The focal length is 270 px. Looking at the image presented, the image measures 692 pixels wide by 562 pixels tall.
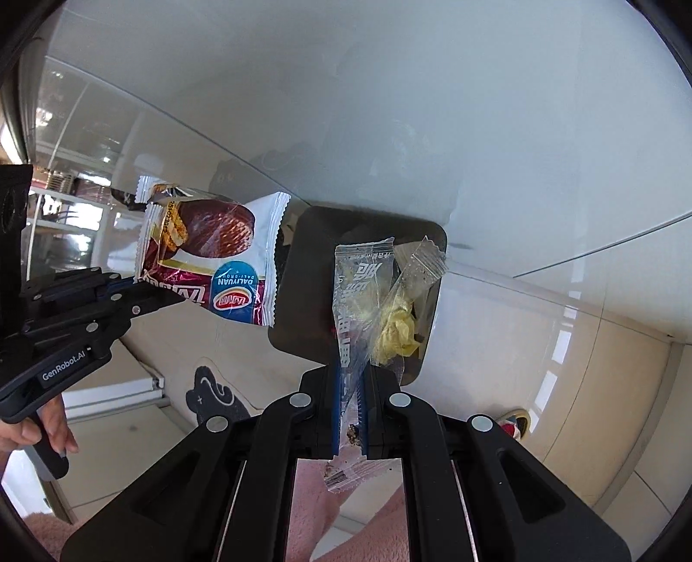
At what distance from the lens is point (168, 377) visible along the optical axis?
0.978 m

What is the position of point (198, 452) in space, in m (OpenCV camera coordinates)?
(-0.038, 0.044, 0.051)

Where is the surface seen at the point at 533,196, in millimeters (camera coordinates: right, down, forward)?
(138, -65, 152)

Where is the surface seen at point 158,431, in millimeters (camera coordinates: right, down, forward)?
(-776, 611, 775)

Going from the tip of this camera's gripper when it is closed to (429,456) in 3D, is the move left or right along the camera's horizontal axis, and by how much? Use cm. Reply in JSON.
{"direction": "right", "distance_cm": 1.9}

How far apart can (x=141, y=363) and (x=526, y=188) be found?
1.529 meters

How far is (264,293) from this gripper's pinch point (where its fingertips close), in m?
0.061

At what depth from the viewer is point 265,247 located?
0.153 meters

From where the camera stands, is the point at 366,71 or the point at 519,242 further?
the point at 519,242

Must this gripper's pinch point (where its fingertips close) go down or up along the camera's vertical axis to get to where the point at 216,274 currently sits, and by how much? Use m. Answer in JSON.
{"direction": "up", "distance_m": 0.042}

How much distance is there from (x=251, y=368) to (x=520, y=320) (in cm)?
81.6

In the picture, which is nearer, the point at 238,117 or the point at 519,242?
the point at 238,117

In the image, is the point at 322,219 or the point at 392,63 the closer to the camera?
the point at 392,63

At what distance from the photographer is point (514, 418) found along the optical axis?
0.518 meters

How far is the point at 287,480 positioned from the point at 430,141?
173 mm

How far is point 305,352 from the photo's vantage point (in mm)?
329

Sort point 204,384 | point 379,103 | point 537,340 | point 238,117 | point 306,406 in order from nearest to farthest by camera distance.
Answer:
point 306,406
point 379,103
point 238,117
point 537,340
point 204,384

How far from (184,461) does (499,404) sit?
732 mm

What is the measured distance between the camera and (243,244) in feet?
0.471

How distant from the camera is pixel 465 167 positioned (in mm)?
156

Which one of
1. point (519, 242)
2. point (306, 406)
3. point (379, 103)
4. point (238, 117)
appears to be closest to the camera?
point (306, 406)

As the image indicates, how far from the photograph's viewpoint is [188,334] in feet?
3.058

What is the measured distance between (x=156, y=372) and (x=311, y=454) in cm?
137.1

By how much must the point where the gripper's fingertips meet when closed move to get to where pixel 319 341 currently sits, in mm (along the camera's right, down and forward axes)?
(-38, 45, 243)

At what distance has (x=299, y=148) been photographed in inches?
7.89

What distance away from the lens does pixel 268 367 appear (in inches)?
31.17

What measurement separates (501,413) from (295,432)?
71.7cm
